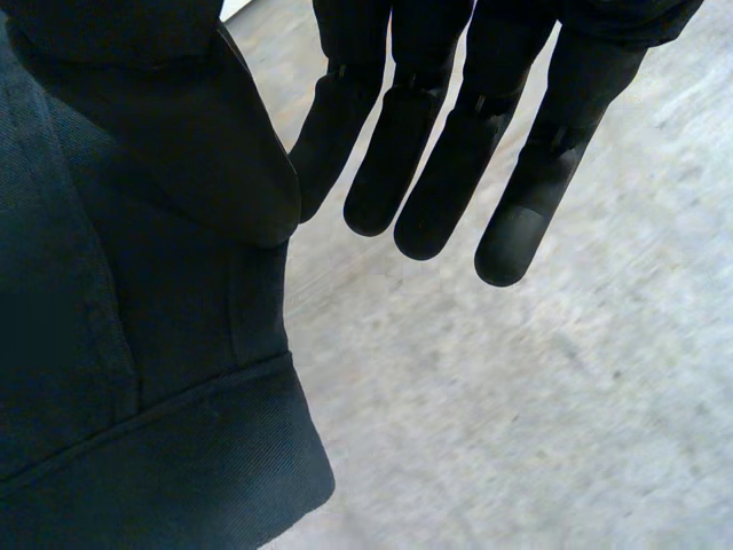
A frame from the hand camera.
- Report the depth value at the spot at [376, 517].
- 668mm
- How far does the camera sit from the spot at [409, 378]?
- 696mm
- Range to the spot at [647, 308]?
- 636mm
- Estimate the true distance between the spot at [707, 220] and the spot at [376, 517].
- 646mm
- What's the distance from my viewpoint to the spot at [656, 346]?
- 624mm
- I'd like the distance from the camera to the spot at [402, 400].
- 692mm
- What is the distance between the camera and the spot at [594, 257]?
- 666mm
